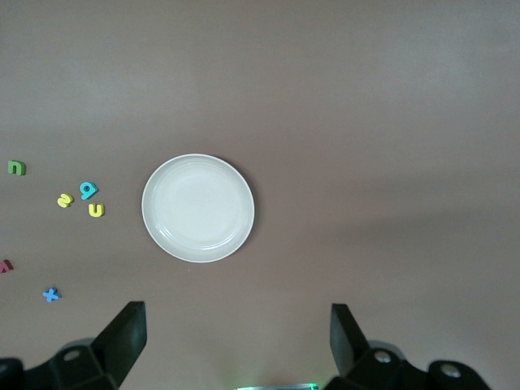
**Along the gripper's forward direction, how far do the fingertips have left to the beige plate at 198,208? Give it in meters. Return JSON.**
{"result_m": 0.412}

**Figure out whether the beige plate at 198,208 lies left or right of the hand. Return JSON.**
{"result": "left"}

